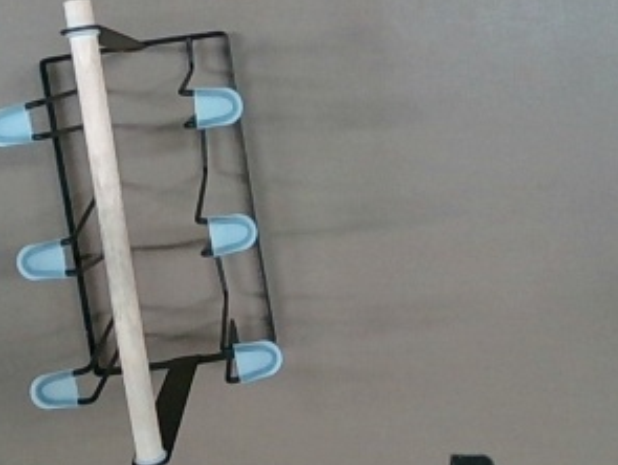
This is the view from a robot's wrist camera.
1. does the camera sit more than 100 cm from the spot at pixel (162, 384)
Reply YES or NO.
NO
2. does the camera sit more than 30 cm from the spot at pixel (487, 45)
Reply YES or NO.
YES
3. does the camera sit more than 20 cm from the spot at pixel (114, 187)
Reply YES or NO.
YES
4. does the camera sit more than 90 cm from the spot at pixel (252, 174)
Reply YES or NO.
NO
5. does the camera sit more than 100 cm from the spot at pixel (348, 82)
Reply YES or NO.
NO
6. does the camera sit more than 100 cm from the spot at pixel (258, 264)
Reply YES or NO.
NO
